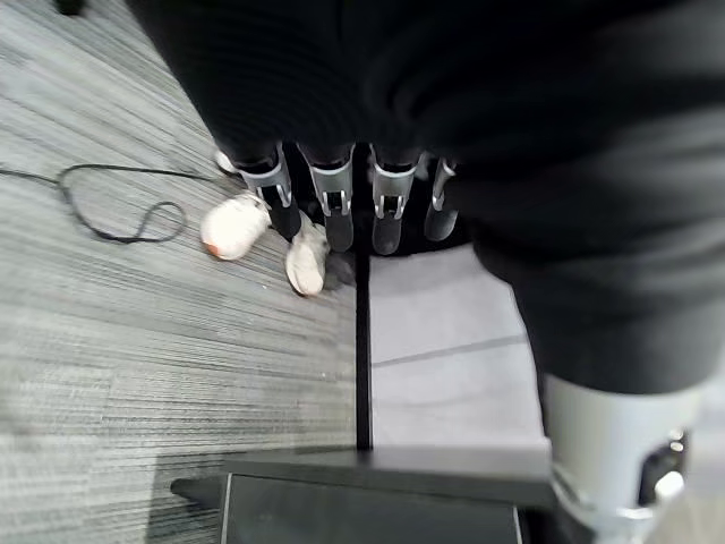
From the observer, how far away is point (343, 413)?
85.7 centimetres

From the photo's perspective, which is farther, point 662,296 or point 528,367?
point 528,367

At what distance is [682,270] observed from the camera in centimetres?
5.7

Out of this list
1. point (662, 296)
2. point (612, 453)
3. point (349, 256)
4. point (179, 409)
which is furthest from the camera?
point (349, 256)

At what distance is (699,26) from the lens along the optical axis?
0.038 m

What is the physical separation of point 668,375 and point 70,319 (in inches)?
25.79

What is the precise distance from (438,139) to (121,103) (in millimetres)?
787

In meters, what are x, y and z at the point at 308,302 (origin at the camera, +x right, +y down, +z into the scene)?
(-0.146, 0.018, 0.848)

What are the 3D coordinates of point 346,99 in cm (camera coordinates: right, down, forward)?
(-0.4, -3.5, 6.2)

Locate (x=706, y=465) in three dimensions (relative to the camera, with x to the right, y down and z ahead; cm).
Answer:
(46.1, 23.2, 47.4)

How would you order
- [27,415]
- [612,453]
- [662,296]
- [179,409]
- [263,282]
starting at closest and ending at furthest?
[662,296] → [612,453] → [27,415] → [179,409] → [263,282]

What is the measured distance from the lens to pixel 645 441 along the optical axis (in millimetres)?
81

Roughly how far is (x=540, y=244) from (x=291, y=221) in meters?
0.110

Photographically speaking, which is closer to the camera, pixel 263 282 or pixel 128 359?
pixel 128 359

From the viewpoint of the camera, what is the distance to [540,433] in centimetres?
62.2

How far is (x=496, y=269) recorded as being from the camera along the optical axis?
0.077 metres

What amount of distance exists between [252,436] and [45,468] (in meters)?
0.298

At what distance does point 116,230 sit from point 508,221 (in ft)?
2.230

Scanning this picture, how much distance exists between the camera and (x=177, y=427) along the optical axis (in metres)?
0.581

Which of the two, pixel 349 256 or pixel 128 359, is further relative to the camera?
pixel 349 256

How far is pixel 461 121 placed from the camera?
2.19 inches

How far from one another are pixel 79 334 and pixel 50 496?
211 mm

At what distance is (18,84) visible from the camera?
52.0 cm
